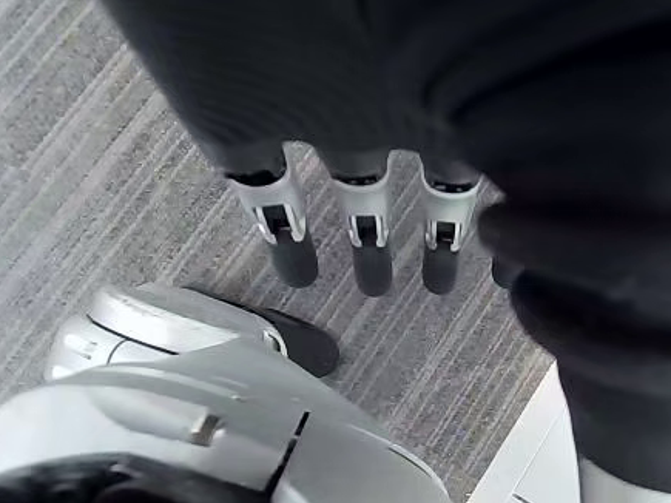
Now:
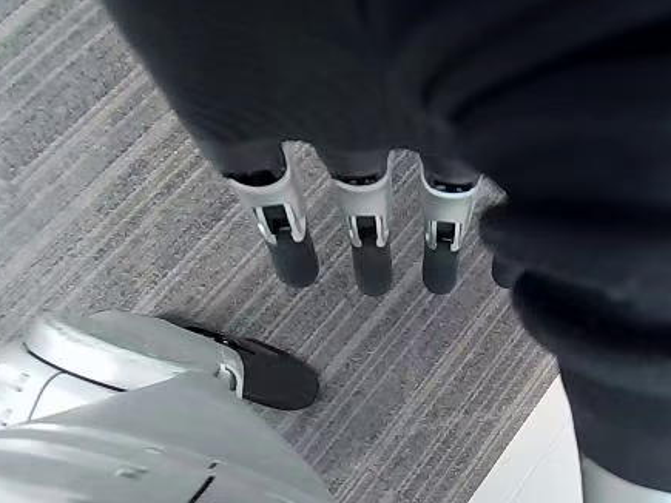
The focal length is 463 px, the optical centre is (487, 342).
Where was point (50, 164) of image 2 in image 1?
[55, 146]
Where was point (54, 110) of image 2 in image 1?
[53, 91]
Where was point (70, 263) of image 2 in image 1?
[87, 244]
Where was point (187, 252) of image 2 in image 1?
[198, 224]
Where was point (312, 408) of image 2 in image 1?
[335, 372]
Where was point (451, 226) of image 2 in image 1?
on the gripper
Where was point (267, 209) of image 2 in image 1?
on the gripper
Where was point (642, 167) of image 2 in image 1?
on the gripper
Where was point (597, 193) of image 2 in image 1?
on the gripper
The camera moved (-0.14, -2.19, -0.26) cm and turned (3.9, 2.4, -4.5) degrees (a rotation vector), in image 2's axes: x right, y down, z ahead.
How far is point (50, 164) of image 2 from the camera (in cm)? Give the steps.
In image 1: (55, 146)
Lens distortion: small
Without the rotation = (55, 146) rotated by (-3.9, -2.4, 4.5) degrees = (47, 141)
Disparity in y = 141 - 164 = -23 px
Pixels from centre = 141 - 342 = -201 px
Depth = (focal length × move down - pixels from centre × move ahead) / disparity = (463 × (-2.19) - (-201) × (-0.26)) / (-23) = (-1013.97 - 52.26) / (-23) = -1066.23 / (-23) = 46.4 cm
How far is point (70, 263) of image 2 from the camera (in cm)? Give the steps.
In image 1: (87, 244)
Lens distortion: small
Without the rotation = (87, 244) rotated by (-3.9, -2.4, 4.5) degrees = (66, 241)
Disparity in y = 241 - 263 = -22 px
Pixels from centre = 241 - 342 = -101 px
Depth = (focal length × move down - pixels from centre × move ahead) / disparity = (463 × (-2.19) - (-101) × (-0.26)) / (-22) = (-1013.97 - 26.26) / (-22) = -1040.23 / (-22) = 47.3 cm
